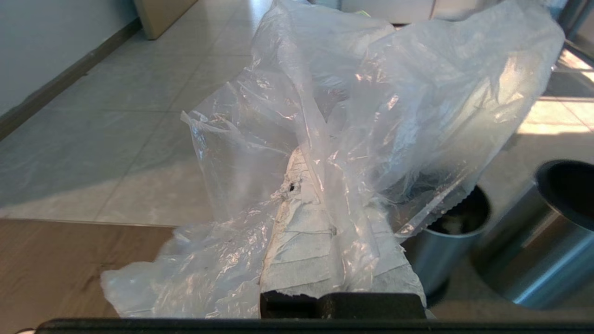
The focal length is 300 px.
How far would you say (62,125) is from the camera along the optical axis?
127.6 cm

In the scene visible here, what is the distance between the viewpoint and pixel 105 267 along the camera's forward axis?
772 millimetres

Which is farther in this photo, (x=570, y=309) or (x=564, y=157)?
(x=564, y=157)

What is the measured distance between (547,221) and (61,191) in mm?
1361

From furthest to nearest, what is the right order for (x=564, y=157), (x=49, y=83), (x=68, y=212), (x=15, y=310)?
(x=49, y=83), (x=564, y=157), (x=68, y=212), (x=15, y=310)

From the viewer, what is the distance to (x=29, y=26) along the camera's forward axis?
4.291ft

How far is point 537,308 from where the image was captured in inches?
28.68

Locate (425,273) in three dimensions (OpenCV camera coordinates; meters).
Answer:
(0.279, 0.228, 0.649)

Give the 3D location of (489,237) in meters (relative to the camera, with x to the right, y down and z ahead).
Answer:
(0.493, 0.175, 0.762)

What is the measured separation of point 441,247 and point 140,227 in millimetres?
806

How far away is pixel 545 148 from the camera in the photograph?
1198 mm

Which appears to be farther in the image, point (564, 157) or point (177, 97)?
point (177, 97)

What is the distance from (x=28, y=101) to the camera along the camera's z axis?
130.7 centimetres

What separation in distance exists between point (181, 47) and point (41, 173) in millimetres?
1135

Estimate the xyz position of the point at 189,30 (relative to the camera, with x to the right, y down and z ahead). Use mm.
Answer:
(-750, -964, 2088)

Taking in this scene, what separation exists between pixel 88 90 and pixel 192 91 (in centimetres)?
52.4

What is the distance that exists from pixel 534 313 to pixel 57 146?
64.44 inches

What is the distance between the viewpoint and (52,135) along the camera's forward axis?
4.023ft

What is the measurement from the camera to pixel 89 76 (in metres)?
1.596

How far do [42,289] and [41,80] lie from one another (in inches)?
42.50

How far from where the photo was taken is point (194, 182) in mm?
1025

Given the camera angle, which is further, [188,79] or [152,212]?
[188,79]

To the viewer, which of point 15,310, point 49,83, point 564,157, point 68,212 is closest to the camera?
point 15,310
